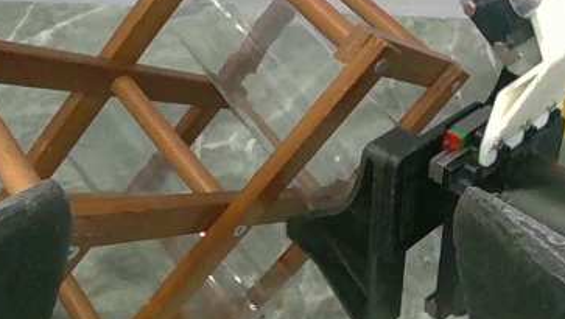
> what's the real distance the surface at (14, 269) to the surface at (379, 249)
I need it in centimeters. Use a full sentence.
The direct distance between the surface at (14, 269) and the surface at (379, 249) works out to 17.6 cm.
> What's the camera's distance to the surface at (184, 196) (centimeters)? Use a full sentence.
The camera is separated from the surface at (184, 196) by 30.7 cm.
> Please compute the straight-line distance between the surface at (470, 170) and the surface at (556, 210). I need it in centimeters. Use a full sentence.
The real-world distance between the surface at (470, 170) and the surface at (556, 210) is approximately 3.6 cm.
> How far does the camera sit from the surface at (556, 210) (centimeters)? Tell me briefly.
The scene depth at the surface at (556, 210) is 25.4 cm.
